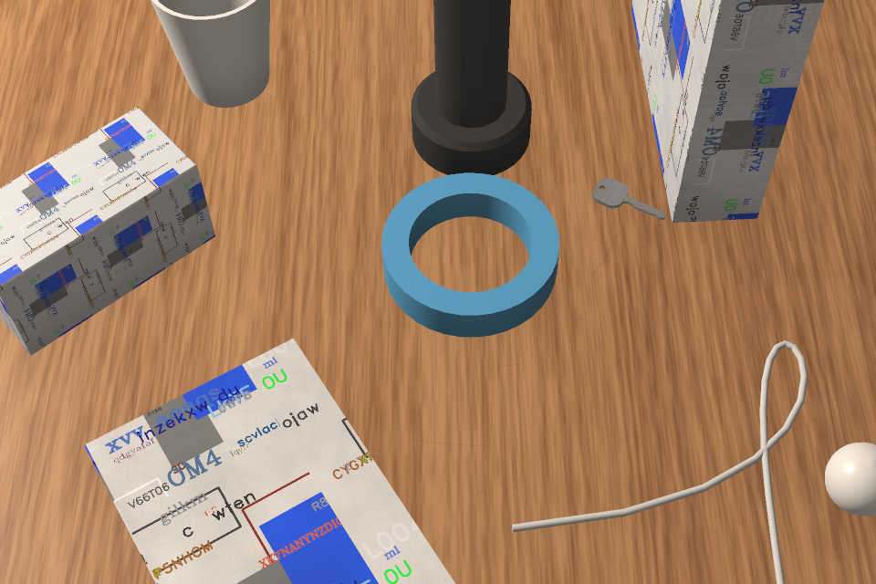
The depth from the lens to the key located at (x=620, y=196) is 83.7 cm.
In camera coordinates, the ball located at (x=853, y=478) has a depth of 68.4 cm.
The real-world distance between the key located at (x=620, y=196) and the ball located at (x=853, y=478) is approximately 24.4 cm.
